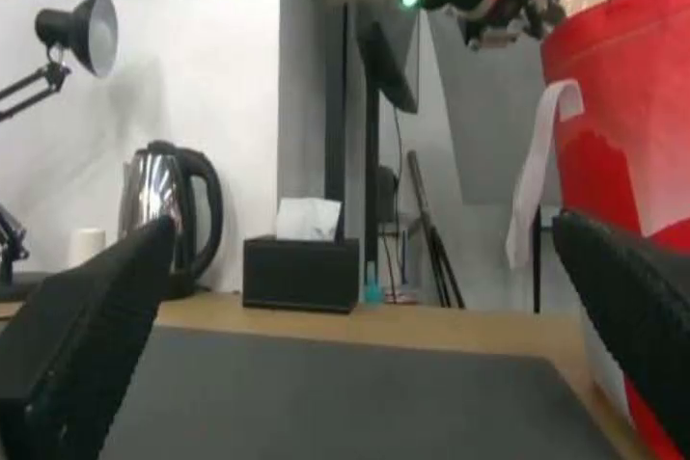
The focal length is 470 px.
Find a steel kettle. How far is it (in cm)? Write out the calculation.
Position in the image: (160, 173)
Opposite edges: (119, 215), (222, 226)
Apparent size = √((222 − 119)² + (226 − 215)²) = 104 px
Actual size ≈ 19.3 cm
Distance = focal length × actual size ÷ apparent size = 470 × 19.3 ÷ 104 = 87.2 cm
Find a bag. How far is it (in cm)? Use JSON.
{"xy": [666, 76], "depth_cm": 31.1}
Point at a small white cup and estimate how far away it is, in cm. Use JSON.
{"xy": [83, 242], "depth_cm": 86.9}
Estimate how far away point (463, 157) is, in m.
1.960
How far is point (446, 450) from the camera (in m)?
0.372
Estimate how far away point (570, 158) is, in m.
0.373
